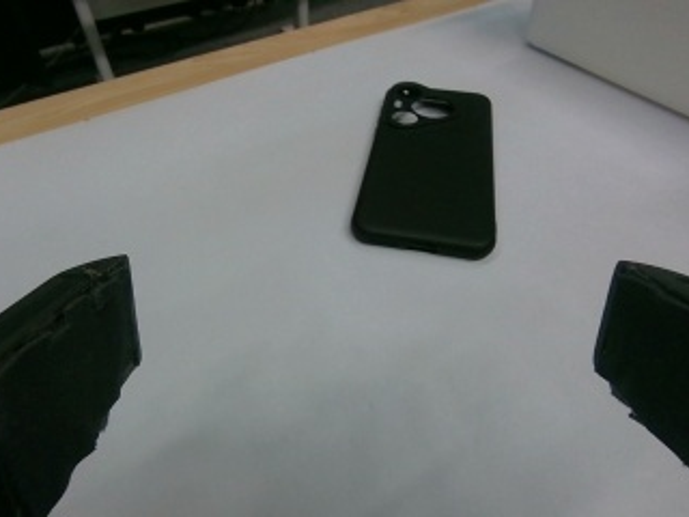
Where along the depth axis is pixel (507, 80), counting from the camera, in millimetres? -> ~385 millimetres
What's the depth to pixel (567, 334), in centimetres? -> ~22.1 centimetres
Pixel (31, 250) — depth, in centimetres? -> ~24.7 centimetres
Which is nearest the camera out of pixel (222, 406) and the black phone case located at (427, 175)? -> Pixel (222, 406)
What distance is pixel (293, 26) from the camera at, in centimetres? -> ~179.3 centimetres
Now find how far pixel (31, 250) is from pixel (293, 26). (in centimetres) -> ~178.3 centimetres
